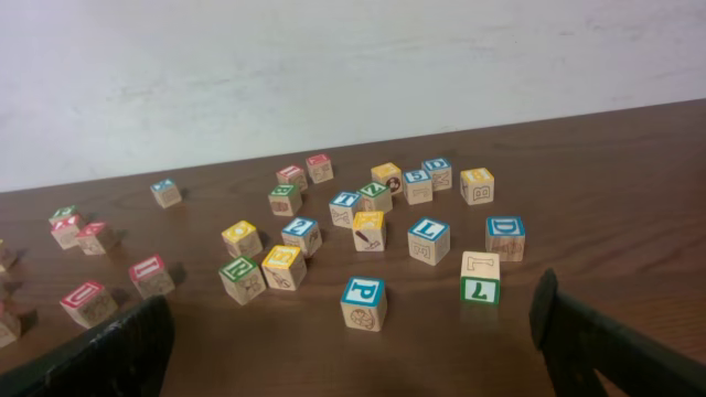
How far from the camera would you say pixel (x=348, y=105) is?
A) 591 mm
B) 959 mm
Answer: A)
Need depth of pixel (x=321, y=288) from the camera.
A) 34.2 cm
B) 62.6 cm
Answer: A)
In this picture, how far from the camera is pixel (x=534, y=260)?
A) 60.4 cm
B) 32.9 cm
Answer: B)
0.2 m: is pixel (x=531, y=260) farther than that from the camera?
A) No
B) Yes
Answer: B)
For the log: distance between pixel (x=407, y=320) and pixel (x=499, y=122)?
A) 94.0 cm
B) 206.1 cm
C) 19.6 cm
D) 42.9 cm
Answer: D)
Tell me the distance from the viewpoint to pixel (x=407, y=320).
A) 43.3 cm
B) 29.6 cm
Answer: B)
